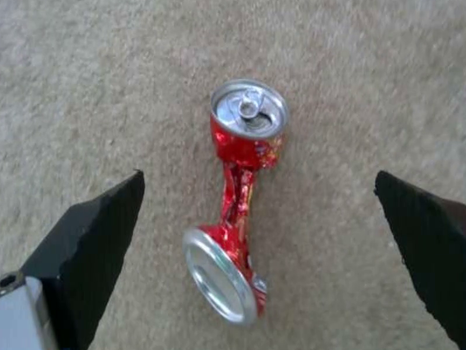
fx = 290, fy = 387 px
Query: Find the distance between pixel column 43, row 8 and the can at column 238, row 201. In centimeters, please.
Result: That's roughly 23.5 centimeters.
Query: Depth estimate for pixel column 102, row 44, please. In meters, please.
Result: Pixel column 102, row 44 sits about 0.241 meters away.
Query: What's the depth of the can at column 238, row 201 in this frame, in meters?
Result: That's 0.176 meters.
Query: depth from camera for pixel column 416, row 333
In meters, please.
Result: It's roughly 0.163 meters from the lens.
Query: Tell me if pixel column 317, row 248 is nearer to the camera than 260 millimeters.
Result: Yes.
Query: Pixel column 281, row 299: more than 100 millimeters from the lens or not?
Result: Yes.
